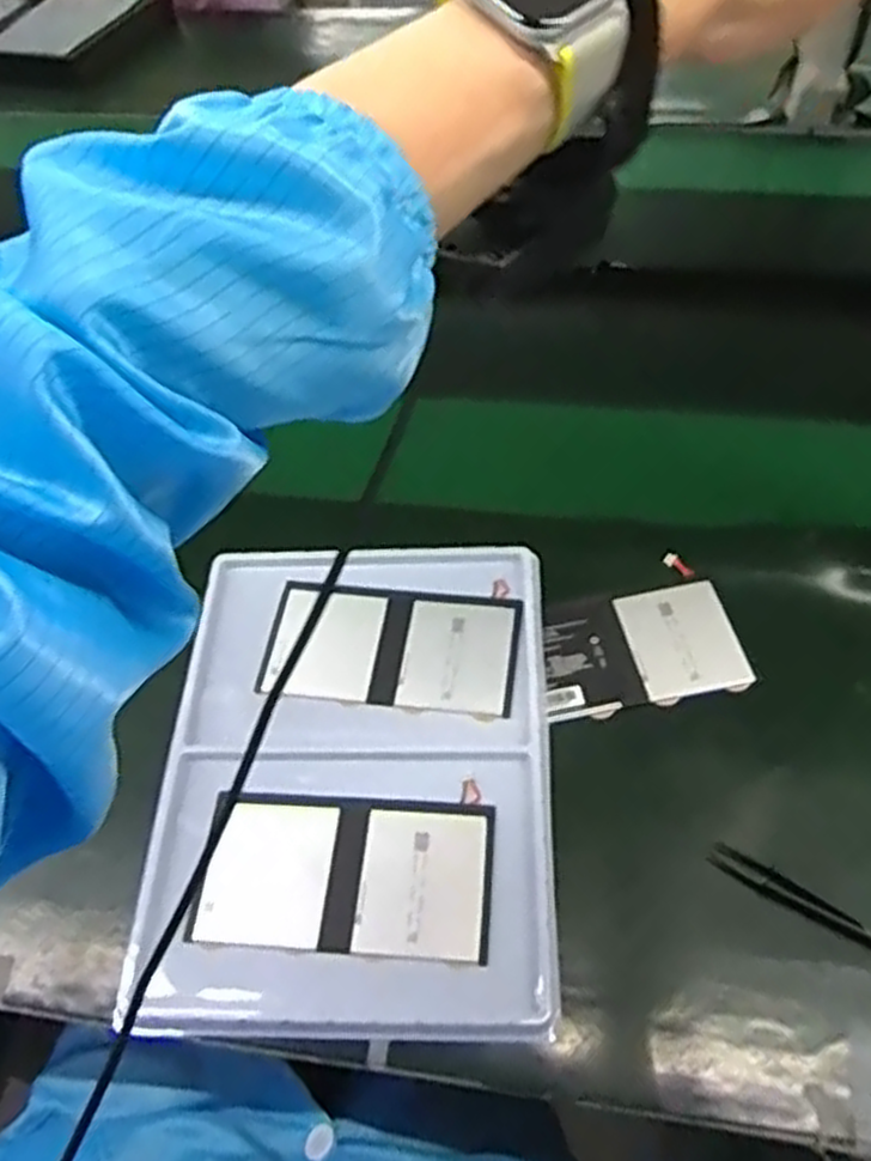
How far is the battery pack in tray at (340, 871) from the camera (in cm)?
53.6
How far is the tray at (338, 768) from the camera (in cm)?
57.1
